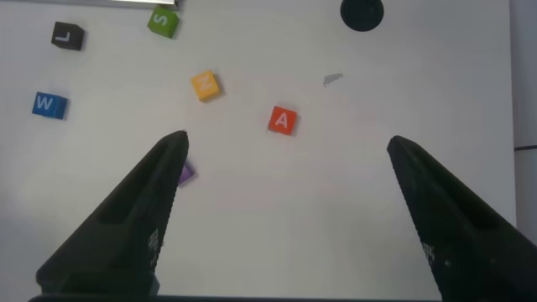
### If y coordinates were measured upward from the bottom edge of the photo, which of the block at pixel 68,33 or the yellow tile at pixel 204,82 would have the smaller y?
the yellow tile

### If the robot finishes with the yellow tile at pixel 204,82 and moves on to the block at pixel 68,33, is its sideways motion in the image to the right or left?
left

### If something is placed just left of the yellow tile at pixel 204,82 in the picture, is it on the side of the yellow tile at pixel 204,82 that faces the block at pixel 68,33?
yes

